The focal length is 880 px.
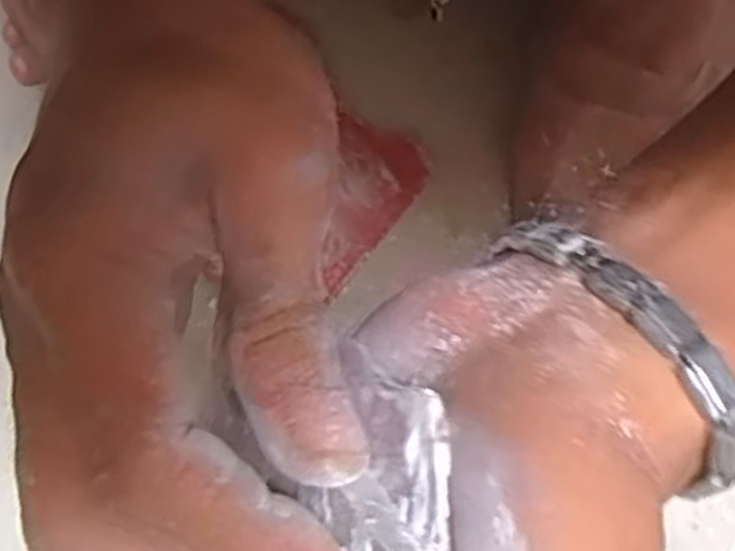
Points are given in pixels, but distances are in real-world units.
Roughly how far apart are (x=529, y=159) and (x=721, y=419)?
28.8 centimetres

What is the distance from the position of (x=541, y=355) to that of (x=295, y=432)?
0.045 m

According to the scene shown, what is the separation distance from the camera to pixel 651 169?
20.6 centimetres

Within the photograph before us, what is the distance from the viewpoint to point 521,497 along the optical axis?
14.1 centimetres

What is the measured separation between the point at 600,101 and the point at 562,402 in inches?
11.94

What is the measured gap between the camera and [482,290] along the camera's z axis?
0.180 meters

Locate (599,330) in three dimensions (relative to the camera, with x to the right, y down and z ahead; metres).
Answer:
(0.040, 0.009, 0.165)

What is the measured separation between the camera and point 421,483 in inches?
6.14

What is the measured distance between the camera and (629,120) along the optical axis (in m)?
0.432

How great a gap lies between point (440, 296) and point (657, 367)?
0.042 metres

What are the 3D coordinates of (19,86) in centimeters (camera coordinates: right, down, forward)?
(-18.2, -10.0, 43.8)

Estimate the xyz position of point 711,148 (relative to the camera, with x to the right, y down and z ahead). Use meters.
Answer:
(0.075, -0.029, 0.211)

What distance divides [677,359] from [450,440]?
0.133ft

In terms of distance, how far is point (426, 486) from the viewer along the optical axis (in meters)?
0.155

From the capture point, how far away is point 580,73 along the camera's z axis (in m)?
0.424

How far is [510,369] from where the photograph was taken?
0.526 feet

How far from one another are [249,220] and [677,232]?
3.33 inches

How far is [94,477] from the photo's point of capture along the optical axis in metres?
0.145
